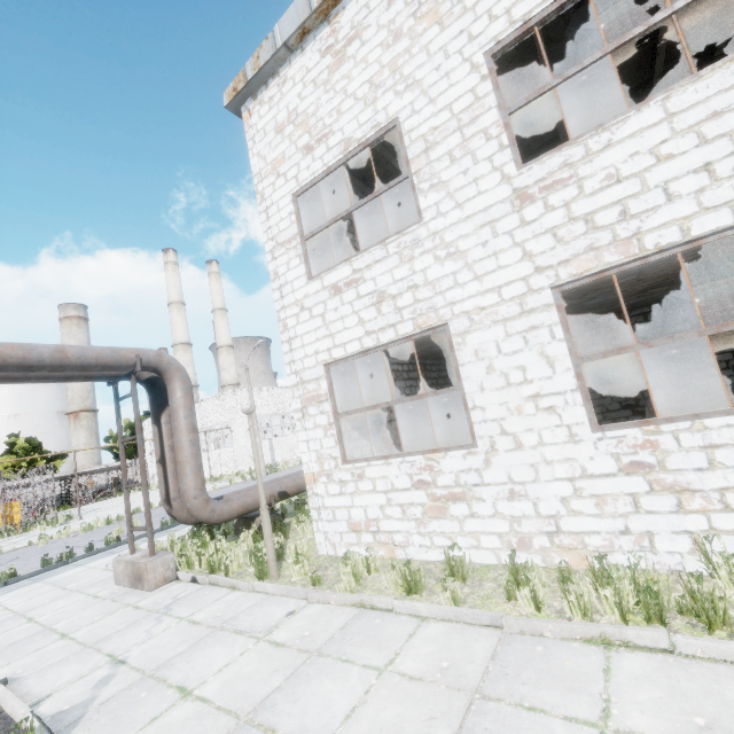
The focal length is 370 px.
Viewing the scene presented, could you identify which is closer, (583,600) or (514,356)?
(583,600)

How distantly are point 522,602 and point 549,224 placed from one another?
5015 millimetres

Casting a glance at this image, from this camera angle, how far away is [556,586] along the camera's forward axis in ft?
15.6

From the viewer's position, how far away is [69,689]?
4672mm

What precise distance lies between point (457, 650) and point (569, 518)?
2.42m

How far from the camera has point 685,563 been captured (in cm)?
445

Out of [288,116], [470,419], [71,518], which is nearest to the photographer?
[470,419]

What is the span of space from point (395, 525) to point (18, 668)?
20.0ft

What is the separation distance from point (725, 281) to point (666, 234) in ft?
29.2

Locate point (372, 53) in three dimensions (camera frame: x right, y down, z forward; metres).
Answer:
(0.10, -6.06, 7.09)

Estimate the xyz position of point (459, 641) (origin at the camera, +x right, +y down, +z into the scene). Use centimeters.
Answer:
(102, 303, 405)

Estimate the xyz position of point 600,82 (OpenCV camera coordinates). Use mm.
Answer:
(7129, -8706, 11211)

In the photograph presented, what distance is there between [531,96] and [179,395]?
9.41m

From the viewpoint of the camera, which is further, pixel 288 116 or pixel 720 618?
pixel 288 116

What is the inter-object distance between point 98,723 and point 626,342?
15122 millimetres

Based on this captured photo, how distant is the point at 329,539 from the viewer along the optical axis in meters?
7.66

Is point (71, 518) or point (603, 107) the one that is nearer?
point (603, 107)

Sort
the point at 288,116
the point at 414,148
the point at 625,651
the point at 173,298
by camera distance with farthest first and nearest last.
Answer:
the point at 173,298 > the point at 288,116 > the point at 414,148 > the point at 625,651

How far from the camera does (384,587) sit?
5.70m

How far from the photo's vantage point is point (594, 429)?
5.02 meters

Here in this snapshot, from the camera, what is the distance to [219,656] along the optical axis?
15.5ft

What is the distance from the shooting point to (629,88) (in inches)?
486

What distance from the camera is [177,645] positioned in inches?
207
